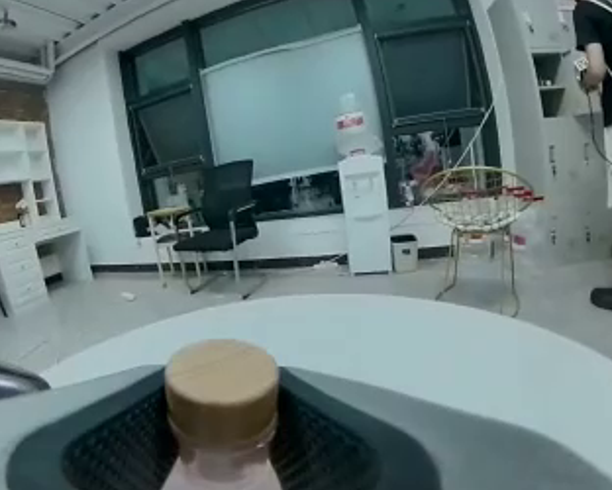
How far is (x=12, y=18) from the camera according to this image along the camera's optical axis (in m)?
1.46

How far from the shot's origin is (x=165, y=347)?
0.29m

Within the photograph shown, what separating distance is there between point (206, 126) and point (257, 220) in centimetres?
108.6

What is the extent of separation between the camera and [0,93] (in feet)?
6.28

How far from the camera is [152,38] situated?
2499mm

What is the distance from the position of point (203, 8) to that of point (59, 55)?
1845 millimetres

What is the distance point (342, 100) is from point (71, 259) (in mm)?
3199

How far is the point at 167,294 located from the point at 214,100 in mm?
1925

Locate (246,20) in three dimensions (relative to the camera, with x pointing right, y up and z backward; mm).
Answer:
(-479, 2188, -2409)

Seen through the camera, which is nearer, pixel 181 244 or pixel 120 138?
pixel 181 244

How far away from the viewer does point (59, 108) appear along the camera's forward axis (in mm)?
2533

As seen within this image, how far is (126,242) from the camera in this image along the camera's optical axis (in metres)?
2.85

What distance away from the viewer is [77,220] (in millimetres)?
2747

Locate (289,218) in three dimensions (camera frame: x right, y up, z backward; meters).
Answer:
(-0.146, 0.238, -2.693)

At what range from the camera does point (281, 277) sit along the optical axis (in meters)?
2.36

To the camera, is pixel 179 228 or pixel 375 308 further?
pixel 179 228

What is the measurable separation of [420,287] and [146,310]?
186.6 cm

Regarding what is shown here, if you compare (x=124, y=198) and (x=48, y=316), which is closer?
(x=48, y=316)

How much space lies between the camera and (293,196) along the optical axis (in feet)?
9.20

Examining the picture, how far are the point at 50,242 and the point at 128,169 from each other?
1.32 meters

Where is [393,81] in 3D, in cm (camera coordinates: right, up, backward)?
(79.8, 137.0, -237.8)
